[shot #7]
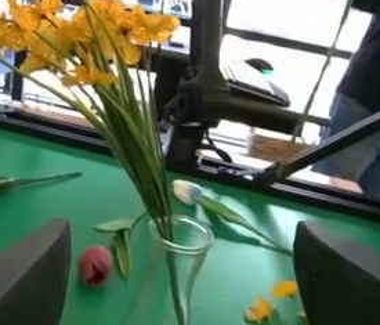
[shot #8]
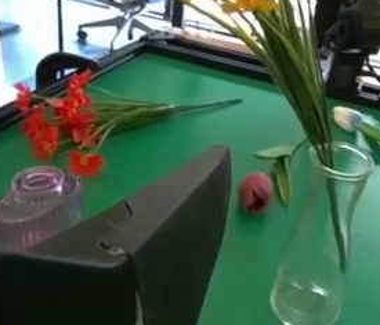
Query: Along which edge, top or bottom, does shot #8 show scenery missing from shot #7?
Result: Bottom
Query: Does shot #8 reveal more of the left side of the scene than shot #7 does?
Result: Yes
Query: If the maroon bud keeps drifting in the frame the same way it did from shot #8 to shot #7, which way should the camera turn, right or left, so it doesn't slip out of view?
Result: Left
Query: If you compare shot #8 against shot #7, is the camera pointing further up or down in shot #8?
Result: Down
